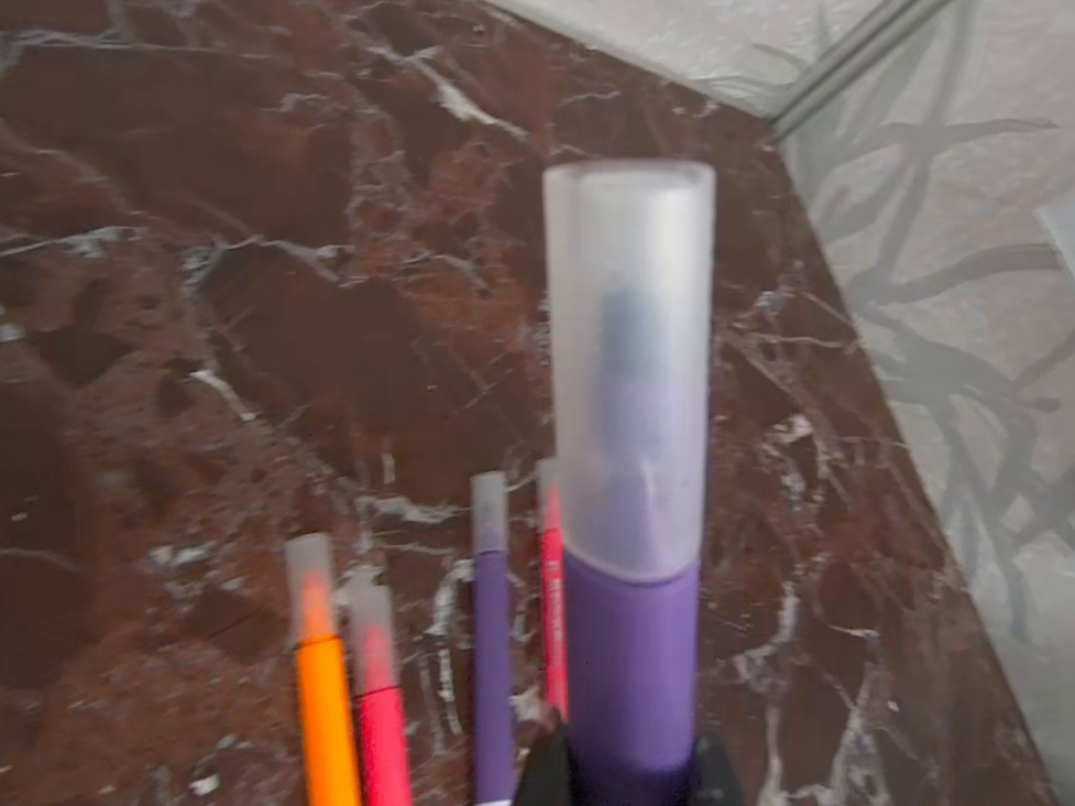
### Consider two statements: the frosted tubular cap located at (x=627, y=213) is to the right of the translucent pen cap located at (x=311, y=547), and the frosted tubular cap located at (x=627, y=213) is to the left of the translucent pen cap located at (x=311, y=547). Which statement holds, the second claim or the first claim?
the first claim

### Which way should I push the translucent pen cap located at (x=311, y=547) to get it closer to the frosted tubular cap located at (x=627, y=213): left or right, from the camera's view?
right

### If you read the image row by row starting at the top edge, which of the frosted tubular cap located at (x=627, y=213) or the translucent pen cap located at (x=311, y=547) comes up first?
the frosted tubular cap

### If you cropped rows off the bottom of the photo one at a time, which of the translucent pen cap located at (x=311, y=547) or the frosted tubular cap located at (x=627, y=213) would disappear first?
the translucent pen cap

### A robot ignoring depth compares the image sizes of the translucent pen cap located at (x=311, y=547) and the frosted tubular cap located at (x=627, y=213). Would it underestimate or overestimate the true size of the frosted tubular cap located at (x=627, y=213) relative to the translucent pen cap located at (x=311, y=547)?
overestimate

